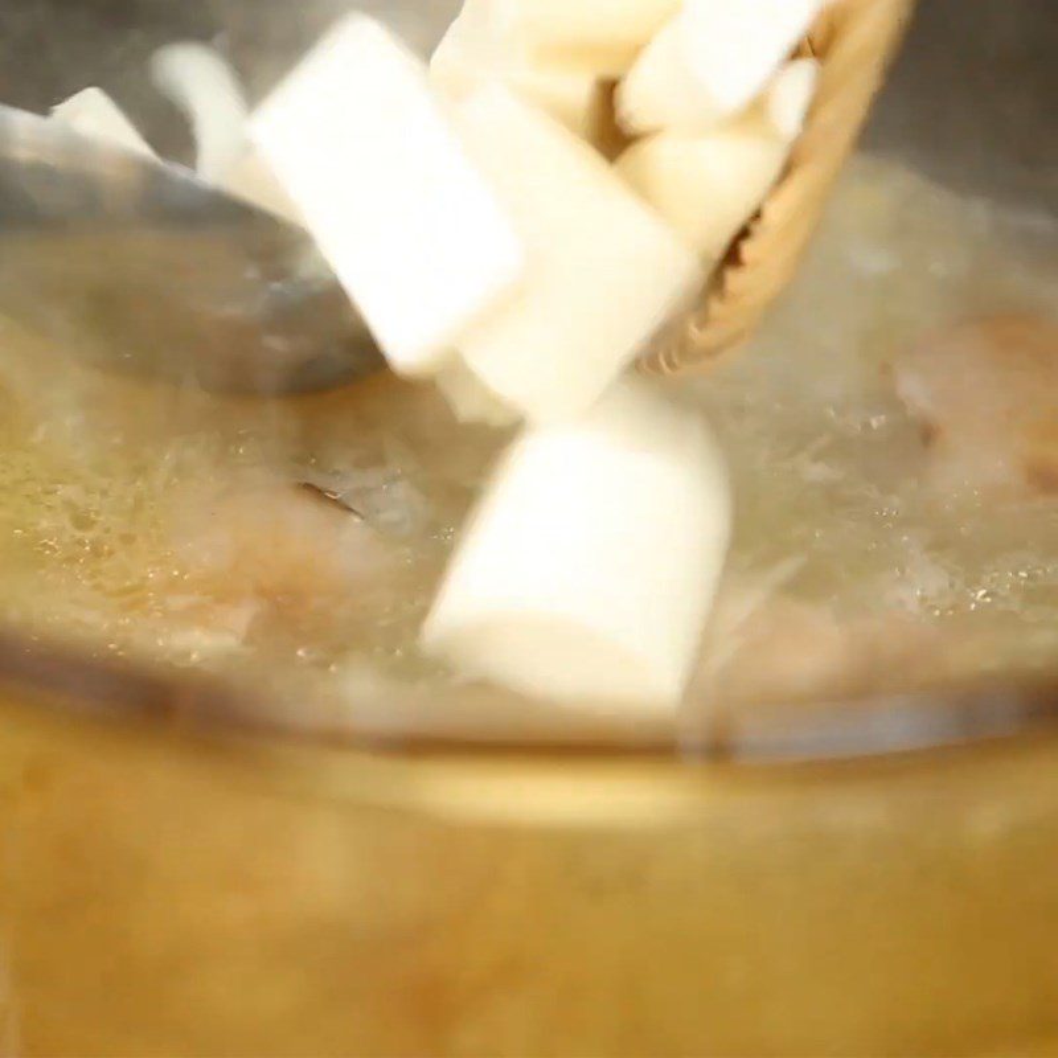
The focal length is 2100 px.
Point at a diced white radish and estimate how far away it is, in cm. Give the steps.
Location: (388, 192)
Opposite edges: (316, 46), (456, 335)
Size in pixels = √((456 − 316)² + (335 − 46)²) = 321 px
Actual size ≈ 4.6 cm
Depth = focal length × actual size ÷ size in pixels = 2100 × 4.6 ÷ 321 = 30.1 cm
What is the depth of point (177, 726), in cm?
22.3
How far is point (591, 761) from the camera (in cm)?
22.2
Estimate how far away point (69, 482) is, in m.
0.313
